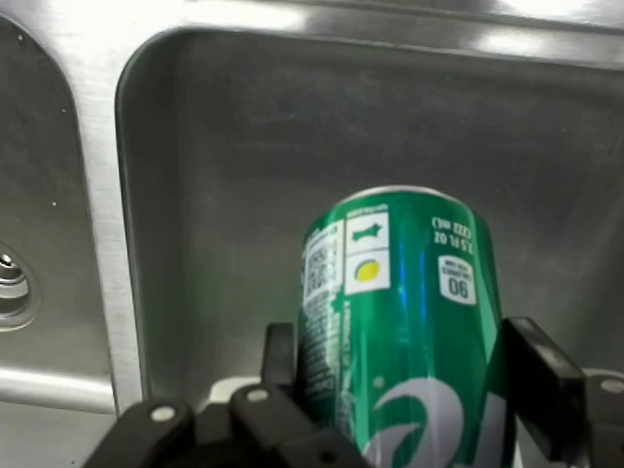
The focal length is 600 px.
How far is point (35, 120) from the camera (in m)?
0.47
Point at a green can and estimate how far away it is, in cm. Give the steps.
Position in the image: (398, 318)
Opposite edges: (300, 340), (497, 332)
Size in the image = √((497 - 300)² + (340 - 332)²) = 197 px
True size ≈ 4.9 cm
Depth = focal length · true size / size in the image = 600 · 4.9 / 197 = 14.9 cm
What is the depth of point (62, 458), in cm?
58.2
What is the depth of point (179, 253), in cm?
48.3
